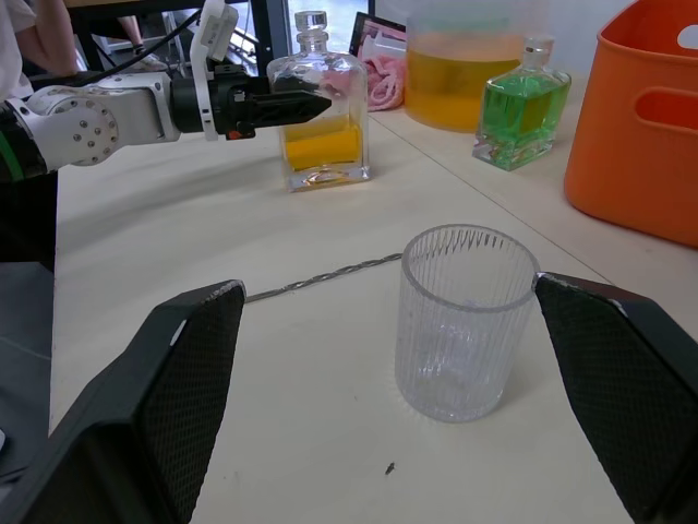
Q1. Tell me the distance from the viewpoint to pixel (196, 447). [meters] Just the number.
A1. 0.073

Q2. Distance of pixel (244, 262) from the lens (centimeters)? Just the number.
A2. 36.0

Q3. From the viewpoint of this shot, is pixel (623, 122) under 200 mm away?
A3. no

